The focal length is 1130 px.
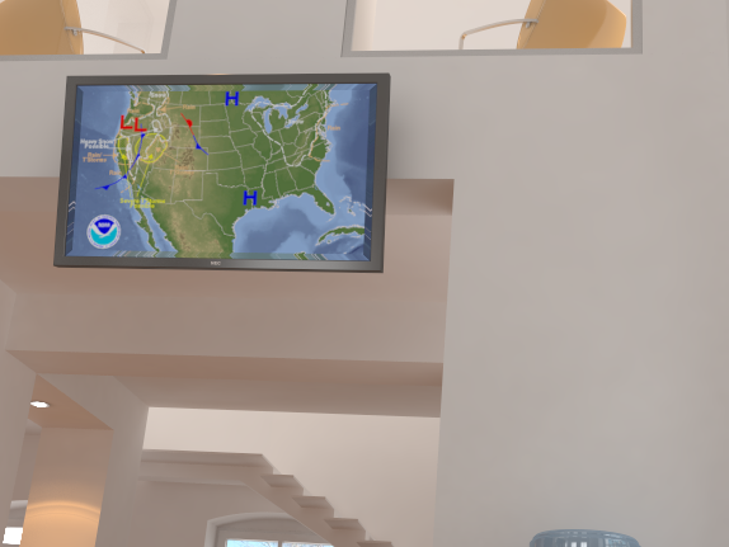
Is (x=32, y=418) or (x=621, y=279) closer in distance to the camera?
(x=621, y=279)

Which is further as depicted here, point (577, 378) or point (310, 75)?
point (310, 75)

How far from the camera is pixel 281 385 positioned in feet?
29.9

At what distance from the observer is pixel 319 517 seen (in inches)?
394

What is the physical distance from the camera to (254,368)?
7.39 meters

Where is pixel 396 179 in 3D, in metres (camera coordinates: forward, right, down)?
(4.73, 0.14, -0.39)

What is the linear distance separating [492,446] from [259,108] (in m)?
1.68

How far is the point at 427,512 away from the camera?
10558 mm

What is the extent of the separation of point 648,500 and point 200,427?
7688 millimetres

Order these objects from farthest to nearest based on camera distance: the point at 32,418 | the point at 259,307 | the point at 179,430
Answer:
the point at 179,430 → the point at 32,418 → the point at 259,307

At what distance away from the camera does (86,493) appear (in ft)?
29.9

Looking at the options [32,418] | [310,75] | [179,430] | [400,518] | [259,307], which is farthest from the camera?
[179,430]

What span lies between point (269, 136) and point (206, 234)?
480mm

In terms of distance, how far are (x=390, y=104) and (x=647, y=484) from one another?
6.32 feet

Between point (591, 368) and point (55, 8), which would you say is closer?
point (591, 368)

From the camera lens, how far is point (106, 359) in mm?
7470

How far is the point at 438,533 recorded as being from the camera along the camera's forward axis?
4.12m

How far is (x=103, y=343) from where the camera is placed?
7355 millimetres

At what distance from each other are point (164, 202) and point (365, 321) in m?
2.65

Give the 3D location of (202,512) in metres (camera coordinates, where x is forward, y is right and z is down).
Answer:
(10.89, -1.57, 2.31)

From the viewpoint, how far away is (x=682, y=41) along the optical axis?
4778 mm

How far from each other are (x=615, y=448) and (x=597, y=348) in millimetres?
397

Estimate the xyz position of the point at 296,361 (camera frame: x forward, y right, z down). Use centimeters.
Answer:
(716, -43, 56)
